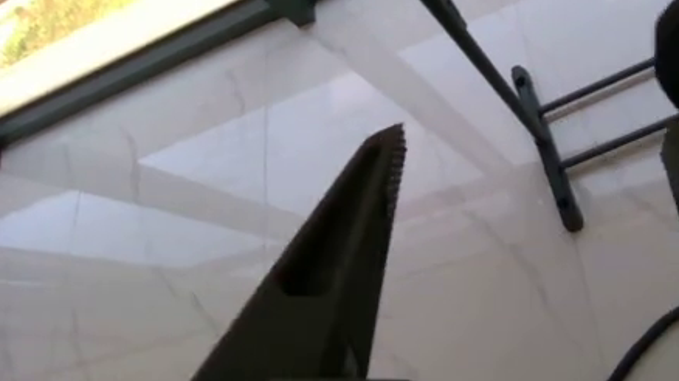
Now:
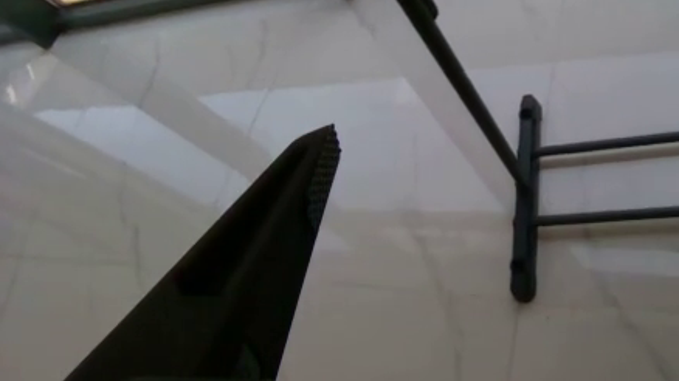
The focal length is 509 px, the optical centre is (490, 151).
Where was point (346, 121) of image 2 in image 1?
hidden
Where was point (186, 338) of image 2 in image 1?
on the gripper
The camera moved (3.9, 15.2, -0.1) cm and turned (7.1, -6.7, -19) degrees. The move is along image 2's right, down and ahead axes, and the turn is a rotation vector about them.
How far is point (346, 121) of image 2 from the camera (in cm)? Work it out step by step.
Match in image 1: hidden, so can't triangulate
Estimated depth ~ 88.8 cm
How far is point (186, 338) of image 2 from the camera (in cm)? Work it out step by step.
Match in image 1: it moves with the camera, so can't triangulate
Estimated depth ~ 12.4 cm
